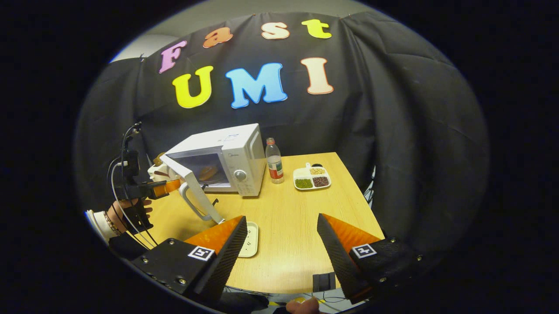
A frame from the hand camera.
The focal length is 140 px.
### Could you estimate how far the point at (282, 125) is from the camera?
31.9 inches

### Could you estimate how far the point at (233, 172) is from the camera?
18.6 inches

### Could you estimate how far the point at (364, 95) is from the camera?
26.0 inches

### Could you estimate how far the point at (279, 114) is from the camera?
30.9 inches

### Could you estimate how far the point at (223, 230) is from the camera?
4.3 inches

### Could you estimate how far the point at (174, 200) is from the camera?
21.5 inches

